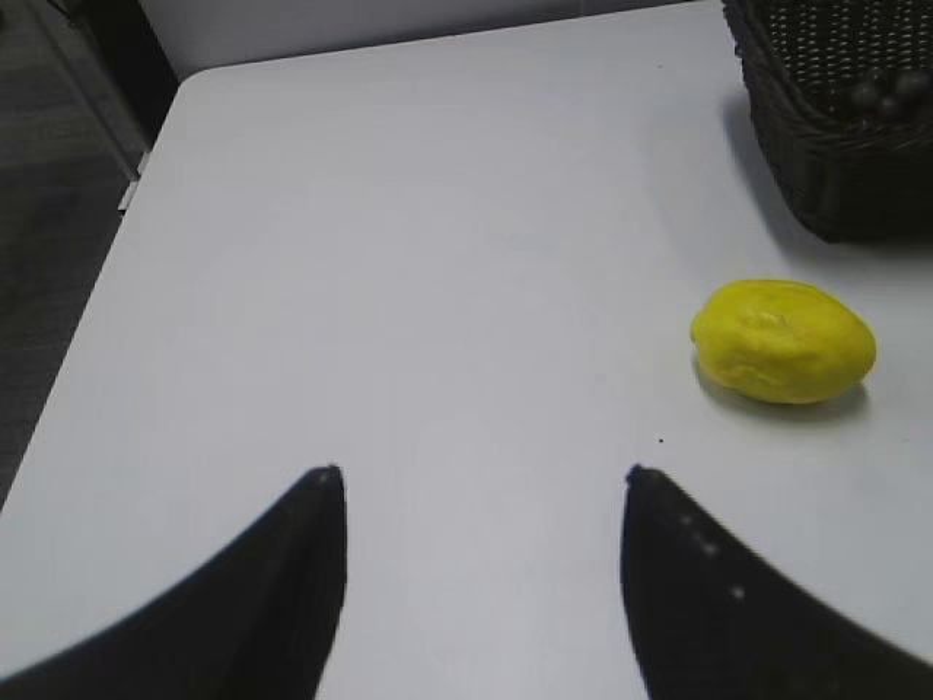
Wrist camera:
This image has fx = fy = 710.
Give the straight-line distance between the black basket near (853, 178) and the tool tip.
The black basket near (853, 178) sits 411 mm from the gripper's fingertips.
